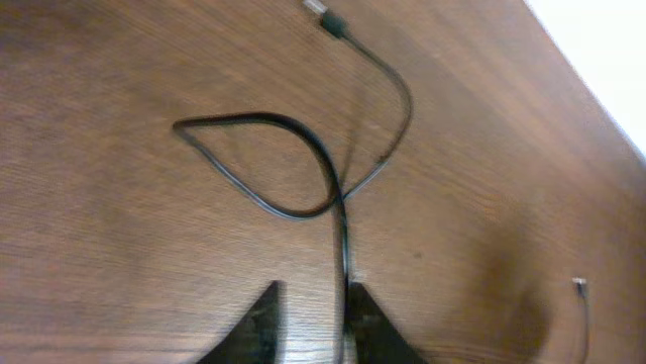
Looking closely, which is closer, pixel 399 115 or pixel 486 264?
pixel 399 115

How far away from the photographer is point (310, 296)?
21.8 centimetres

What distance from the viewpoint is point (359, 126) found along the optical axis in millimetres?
239

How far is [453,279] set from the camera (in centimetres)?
30.5

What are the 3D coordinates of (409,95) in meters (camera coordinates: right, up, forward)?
(0.070, 0.071, 0.268)

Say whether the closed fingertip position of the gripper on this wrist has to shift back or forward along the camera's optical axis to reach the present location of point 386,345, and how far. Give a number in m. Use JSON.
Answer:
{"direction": "back", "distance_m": 0.034}

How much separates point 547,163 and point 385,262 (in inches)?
11.60

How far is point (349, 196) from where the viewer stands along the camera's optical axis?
0.235 metres

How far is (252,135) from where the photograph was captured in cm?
19.4

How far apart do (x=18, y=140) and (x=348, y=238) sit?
186 mm

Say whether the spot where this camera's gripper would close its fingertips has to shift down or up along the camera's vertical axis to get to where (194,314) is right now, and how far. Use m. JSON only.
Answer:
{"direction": "down", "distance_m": 0.038}

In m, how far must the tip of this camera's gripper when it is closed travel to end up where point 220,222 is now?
0.106

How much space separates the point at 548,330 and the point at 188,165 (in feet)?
1.585

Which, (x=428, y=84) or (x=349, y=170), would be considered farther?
(x=428, y=84)

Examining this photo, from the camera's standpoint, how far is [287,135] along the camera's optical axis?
0.207 m

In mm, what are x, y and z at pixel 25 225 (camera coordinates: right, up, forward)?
(-127, -18, 138)

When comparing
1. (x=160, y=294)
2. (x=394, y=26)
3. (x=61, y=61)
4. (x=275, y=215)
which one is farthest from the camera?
(x=394, y=26)

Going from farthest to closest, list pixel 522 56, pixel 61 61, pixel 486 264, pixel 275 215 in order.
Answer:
1. pixel 522 56
2. pixel 486 264
3. pixel 275 215
4. pixel 61 61

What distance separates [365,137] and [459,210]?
13.2cm

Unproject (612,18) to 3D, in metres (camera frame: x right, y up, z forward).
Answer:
(0.326, 0.185, 0.368)

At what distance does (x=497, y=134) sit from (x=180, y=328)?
0.335 meters

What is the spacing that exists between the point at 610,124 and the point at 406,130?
489mm

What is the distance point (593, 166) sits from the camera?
0.497 metres

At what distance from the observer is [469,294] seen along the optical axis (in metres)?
0.320

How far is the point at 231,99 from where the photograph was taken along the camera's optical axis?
18.6 centimetres

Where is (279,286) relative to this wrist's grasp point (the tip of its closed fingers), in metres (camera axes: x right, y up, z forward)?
(-0.027, -0.031, 0.110)

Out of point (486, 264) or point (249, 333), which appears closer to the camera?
point (249, 333)
